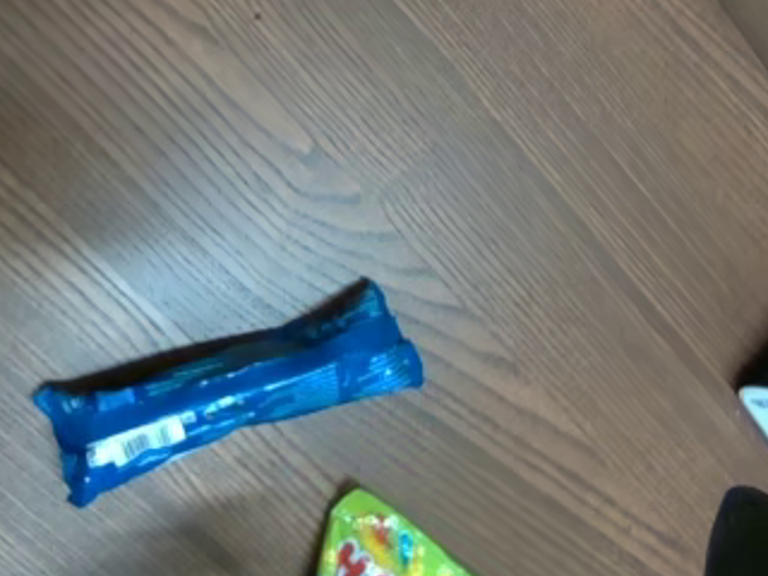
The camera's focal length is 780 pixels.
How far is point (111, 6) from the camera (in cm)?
38.7
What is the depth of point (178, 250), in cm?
40.7
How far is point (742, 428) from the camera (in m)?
0.525
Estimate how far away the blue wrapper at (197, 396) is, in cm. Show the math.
True span ≈ 18.2 cm
Edge pixels: (61, 446), (397, 325)
Span in the image = √((397 - 61)² + (446 - 325)²) = 357 px
Depth = focal length · true span / span in the image = 780 · 18.2 / 357 = 39.8 cm
